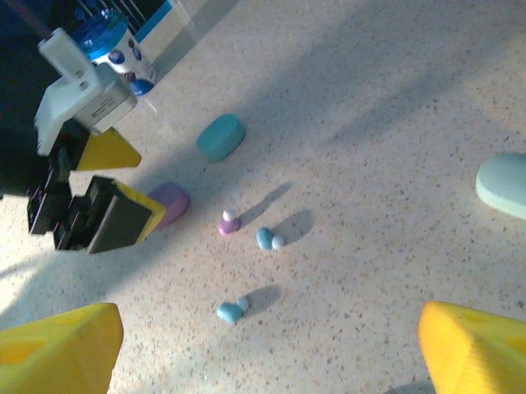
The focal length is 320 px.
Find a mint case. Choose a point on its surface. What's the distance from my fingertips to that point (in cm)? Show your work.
Where the fingertips would meet: at (268, 319), depth ≈ 9.3 cm
Mint case: at (503, 185), depth ≈ 22.0 cm
Ahead = object depth - fingertip depth = 22.0 - 9.3 = 12.7 cm
Right of the fingertips ≈ 16.4 cm
Down from the fingertips ≈ -4.5 cm
Total distance = √(ahead² + right² + down²) = √(12.7² + 16.4² + (-4.5)²) = 21.2 cm
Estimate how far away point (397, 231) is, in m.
0.258
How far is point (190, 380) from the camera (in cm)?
26.4
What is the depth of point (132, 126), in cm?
50.7
